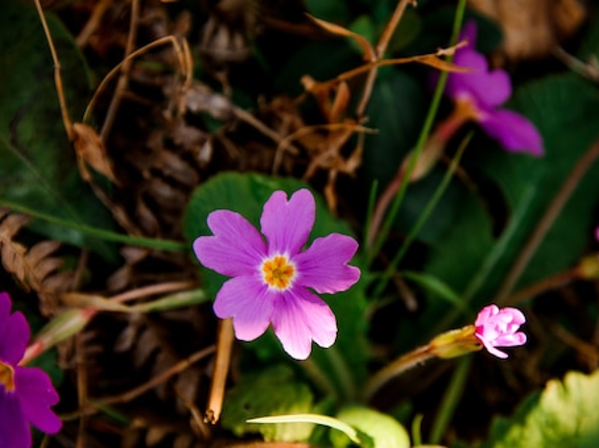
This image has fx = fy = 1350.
Q1. How far does the camera sit from the spot at pixel [319, 48], in inches? Number only.
A1. 10.7

Q2. Distance of the purple flower at [279, 272] relative to the thin stem at [450, 399], in inches? Number only.
A2. 2.3

Q3. Which is the closer of the two, the purple flower at [279, 272] or the thin stem at [450, 399]?
A3. purple flower

Q4. How far into the scene is the broad green leaf at [342, 302], counting from the camera, in inches? Number only.
A4. 10.2

